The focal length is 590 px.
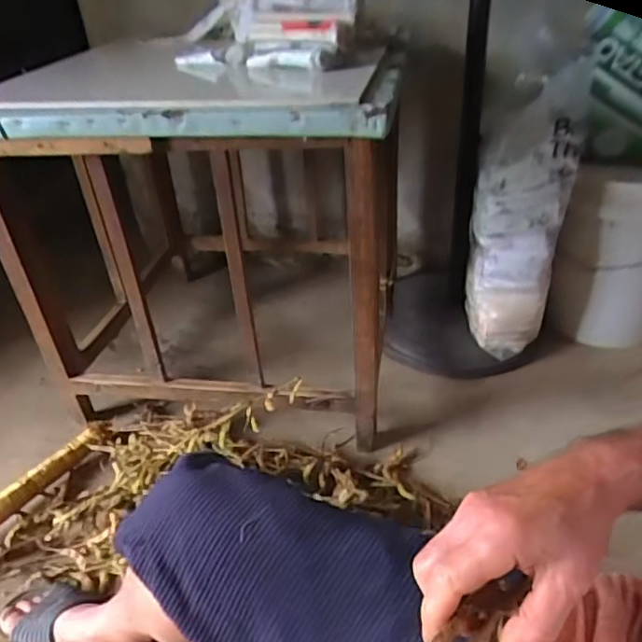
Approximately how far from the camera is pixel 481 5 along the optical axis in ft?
3.33

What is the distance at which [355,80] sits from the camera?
3.135 feet

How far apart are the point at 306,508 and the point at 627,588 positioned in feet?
0.84

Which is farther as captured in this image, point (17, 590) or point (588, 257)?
point (588, 257)

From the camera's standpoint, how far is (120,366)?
1.33 meters

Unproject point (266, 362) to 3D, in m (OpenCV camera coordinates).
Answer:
(-0.123, 0.094, 1.324)

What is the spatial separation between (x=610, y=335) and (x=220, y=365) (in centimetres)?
88.8

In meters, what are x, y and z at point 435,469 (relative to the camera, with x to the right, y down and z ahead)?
(0.208, 0.271, 1.065)

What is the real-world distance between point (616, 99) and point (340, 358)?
79.5cm

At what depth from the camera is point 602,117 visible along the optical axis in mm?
1217

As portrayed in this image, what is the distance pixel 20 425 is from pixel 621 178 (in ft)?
4.34

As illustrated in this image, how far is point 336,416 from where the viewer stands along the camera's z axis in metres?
1.15

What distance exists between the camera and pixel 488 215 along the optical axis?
3.793 feet

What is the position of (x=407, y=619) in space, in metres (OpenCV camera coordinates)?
(0.062, 0.213, 0.418)

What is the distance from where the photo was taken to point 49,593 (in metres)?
0.84

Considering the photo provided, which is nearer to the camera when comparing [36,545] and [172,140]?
[172,140]

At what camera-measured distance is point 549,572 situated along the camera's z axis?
1.117 feet

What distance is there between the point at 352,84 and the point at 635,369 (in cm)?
89.7

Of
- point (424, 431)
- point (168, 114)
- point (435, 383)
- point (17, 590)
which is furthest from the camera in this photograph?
point (435, 383)

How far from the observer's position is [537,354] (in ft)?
4.25

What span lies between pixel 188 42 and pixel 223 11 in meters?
0.12

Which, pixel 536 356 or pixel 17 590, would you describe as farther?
pixel 536 356

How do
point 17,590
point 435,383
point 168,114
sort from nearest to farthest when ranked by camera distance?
1. point 168,114
2. point 17,590
3. point 435,383
